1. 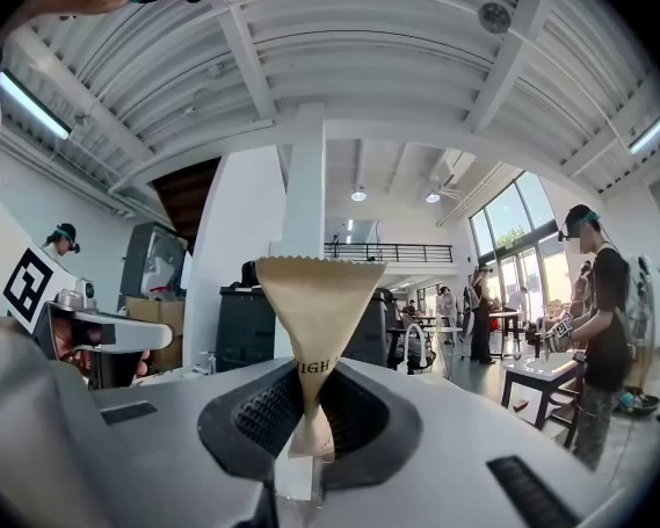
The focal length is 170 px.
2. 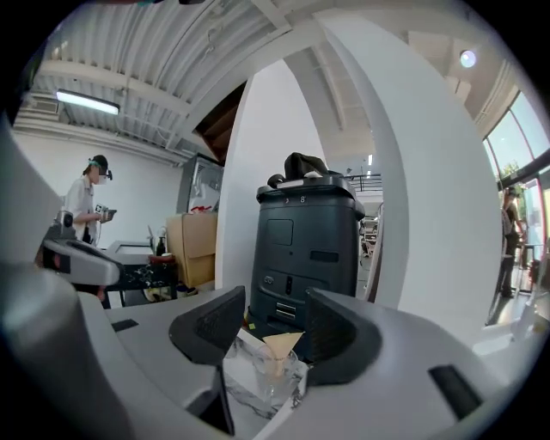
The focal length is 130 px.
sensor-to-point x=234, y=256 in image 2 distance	781 millimeters
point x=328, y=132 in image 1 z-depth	1290 millimeters
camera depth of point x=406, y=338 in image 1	827 millimeters
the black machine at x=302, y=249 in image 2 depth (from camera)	552 millimeters
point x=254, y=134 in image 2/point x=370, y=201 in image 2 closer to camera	point x=254, y=134 in image 2
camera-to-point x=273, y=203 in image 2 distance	662 millimeters
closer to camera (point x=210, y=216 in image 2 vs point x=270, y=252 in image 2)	point x=270, y=252 in image 2
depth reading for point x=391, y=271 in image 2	191 millimeters
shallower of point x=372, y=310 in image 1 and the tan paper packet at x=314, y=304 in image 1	the tan paper packet at x=314, y=304 in image 1
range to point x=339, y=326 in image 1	86 millimeters
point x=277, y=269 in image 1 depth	84 millimeters
